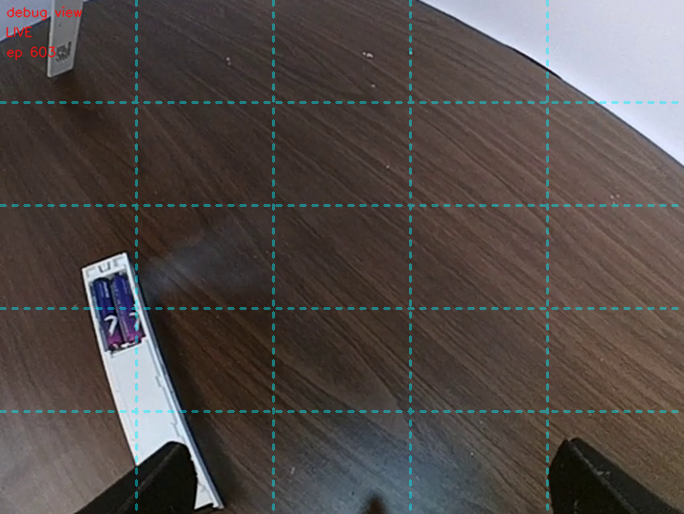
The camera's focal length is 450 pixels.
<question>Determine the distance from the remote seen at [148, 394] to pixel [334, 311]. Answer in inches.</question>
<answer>Best guess: 4.5 inches.</answer>
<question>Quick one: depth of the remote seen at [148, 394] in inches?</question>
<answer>Roughly 7.9 inches from the viewpoint.</answer>
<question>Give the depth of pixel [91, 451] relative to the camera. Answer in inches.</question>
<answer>7.8 inches.</answer>
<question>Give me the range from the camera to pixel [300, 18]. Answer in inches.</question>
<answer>The depth is 18.0 inches.</answer>
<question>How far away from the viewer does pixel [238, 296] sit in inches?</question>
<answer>Its depth is about 10.3 inches.</answer>
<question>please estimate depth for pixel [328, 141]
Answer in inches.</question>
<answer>Estimated at 13.5 inches.</answer>
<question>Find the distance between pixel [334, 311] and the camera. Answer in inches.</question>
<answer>Roughly 10.4 inches from the viewpoint.</answer>
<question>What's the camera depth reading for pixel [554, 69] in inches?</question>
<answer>Roughly 18.1 inches from the viewpoint.</answer>
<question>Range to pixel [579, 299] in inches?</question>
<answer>Approximately 11.2 inches.</answer>
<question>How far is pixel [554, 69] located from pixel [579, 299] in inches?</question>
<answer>Straight line: 12.6 inches.</answer>
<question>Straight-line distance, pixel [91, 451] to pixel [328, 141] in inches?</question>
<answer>Roughly 10.6 inches in a straight line.</answer>
